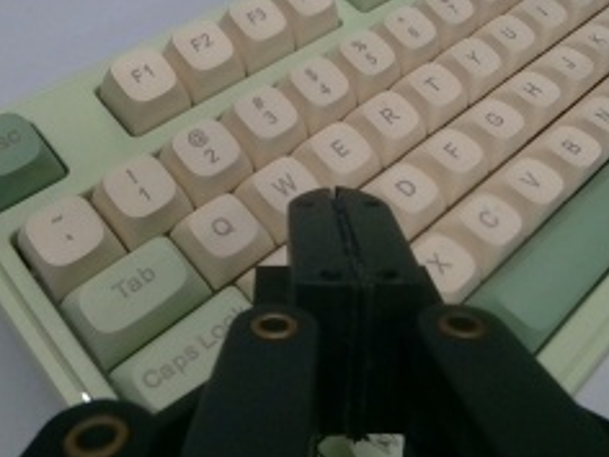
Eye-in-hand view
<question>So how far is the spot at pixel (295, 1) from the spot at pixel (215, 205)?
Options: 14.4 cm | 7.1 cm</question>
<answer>7.1 cm</answer>
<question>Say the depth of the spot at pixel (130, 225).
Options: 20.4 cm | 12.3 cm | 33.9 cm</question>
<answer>12.3 cm</answer>
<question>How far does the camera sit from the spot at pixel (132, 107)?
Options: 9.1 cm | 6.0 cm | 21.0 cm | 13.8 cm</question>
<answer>13.8 cm</answer>
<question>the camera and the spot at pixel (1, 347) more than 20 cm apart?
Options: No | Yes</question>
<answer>No</answer>
